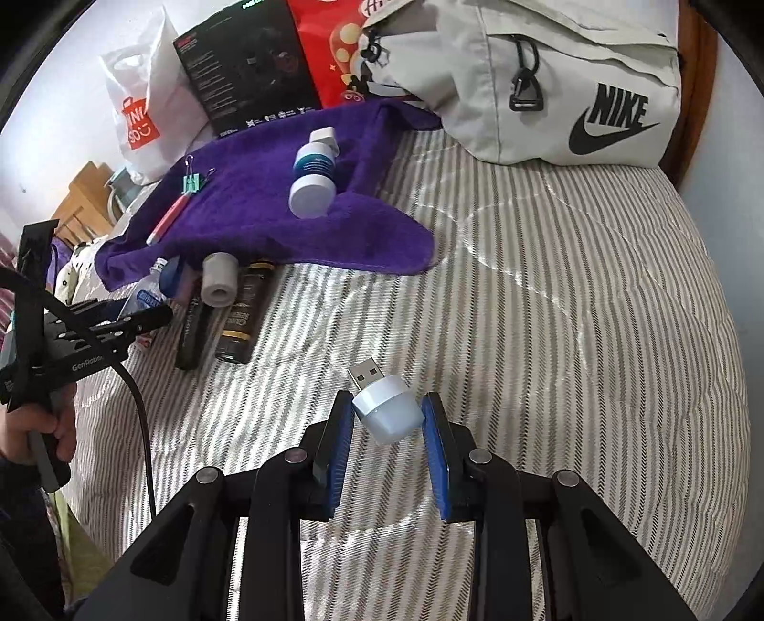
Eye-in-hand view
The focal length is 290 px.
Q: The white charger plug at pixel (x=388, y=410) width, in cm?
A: 2.2 cm.
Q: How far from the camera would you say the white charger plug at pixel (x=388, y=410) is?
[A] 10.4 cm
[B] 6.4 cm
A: A
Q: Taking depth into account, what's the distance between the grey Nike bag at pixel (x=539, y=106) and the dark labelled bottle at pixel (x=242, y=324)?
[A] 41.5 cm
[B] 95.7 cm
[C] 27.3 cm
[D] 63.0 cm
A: C
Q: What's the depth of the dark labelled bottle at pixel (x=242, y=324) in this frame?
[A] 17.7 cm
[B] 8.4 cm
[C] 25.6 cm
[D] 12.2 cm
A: A
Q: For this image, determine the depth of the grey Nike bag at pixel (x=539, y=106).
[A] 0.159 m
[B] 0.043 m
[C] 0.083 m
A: A
